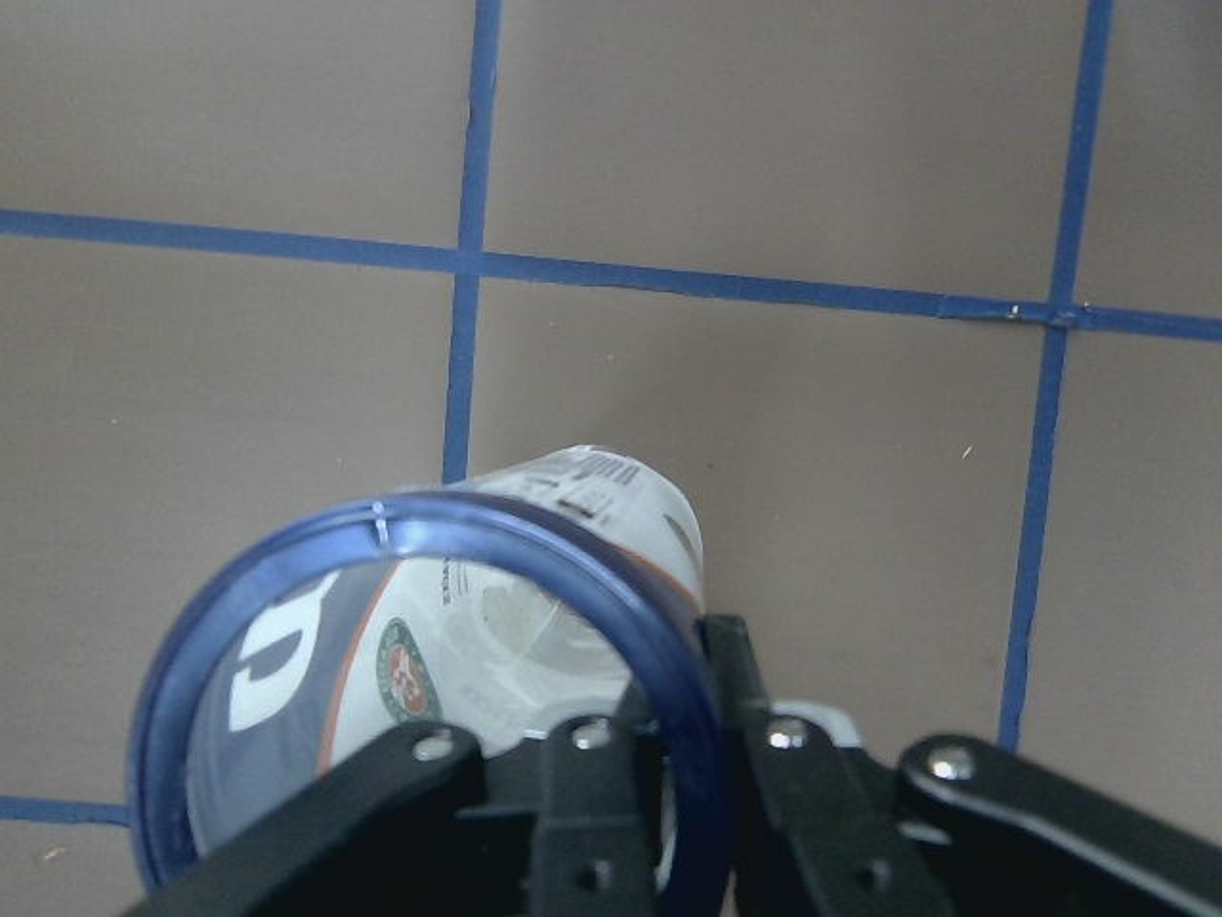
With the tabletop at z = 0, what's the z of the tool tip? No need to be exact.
about 21 centimeters
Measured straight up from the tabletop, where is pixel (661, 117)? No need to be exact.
about 0 centimeters
